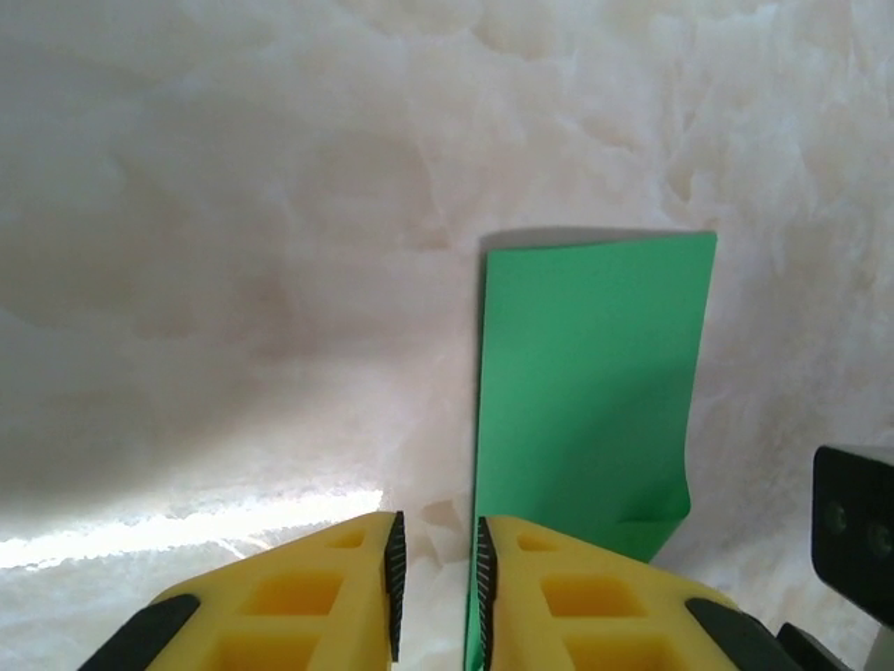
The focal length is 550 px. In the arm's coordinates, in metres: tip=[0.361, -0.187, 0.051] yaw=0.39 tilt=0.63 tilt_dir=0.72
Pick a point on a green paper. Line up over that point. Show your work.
Green paper: at (591, 338)
Spot straight below the gripper: (349, 457)
Offset right in the picture ≈ 0.074 m
Offset up in the picture ≈ 0.017 m
Picture right, in the arm's axes = (cos(yaw), sin(yaw)) = (cos(0.39), sin(0.39)) = (0.925, 0.380)
Picture up, in the arm's axes = (-sin(yaw), cos(yaw)) = (-0.380, 0.925)
Move = offset right * picture right + offset up * picture up = 0.074 * (0.925, 0.380) + 0.017 * (-0.380, 0.925) = (0.062, 0.044) m
Goal = tip + move = (0.361, -0.187) + (0.062, 0.044) = (0.423, -0.143) m
Distance to move = sqrt(0.062^2 + 0.044^2) = 0.076 m
Lined up already (within 0.02 m)? 0.076 >= 0.02, so no
